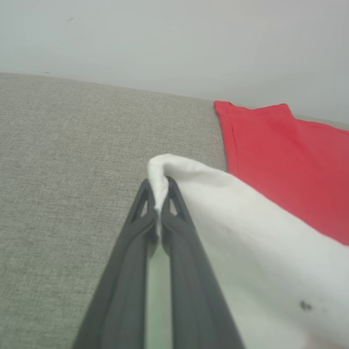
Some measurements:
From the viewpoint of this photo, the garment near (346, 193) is 23.2 centimeters away.
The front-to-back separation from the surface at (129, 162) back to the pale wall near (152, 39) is 23.5 centimeters.
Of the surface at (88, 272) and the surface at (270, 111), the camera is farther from the surface at (270, 111).
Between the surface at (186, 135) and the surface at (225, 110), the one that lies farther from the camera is the surface at (225, 110).
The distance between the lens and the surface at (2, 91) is 28.4 centimeters.
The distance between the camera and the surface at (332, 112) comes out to 55.0 centimeters.
